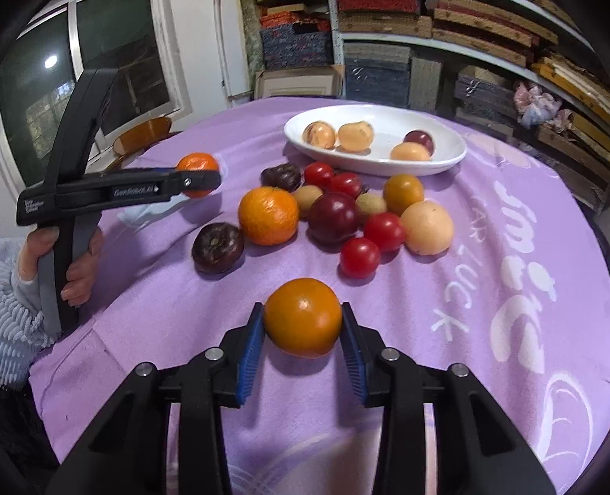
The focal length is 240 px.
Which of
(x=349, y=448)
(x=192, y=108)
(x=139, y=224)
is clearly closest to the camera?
(x=349, y=448)

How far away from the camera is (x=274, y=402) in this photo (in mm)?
109

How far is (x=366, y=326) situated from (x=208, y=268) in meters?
0.12

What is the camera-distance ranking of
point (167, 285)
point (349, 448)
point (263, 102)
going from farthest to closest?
point (263, 102) → point (167, 285) → point (349, 448)

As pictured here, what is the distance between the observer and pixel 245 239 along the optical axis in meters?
0.20

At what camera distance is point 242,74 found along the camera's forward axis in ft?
4.36

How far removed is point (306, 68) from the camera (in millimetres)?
1189

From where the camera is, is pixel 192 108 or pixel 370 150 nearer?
pixel 370 150

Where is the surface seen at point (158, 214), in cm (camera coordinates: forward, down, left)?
(24.6, -4.1, 17.7)

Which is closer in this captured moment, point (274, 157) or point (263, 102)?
point (274, 157)

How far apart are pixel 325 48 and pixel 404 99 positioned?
0.61 m

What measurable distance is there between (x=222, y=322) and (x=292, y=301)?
69 mm

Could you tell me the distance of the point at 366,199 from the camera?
18.6 cm

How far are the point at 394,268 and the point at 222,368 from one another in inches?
5.35

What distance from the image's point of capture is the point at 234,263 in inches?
6.65

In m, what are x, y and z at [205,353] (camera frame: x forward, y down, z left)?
(0.074, 0.038, 0.036)

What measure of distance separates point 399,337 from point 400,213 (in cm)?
11.2

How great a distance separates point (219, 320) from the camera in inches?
5.71

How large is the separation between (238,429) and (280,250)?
0.430ft

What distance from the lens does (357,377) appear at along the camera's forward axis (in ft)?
0.24

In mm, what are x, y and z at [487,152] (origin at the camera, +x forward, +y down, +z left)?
(322, -180, -343)

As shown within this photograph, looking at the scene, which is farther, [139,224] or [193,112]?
[193,112]

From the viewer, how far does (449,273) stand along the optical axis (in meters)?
0.16
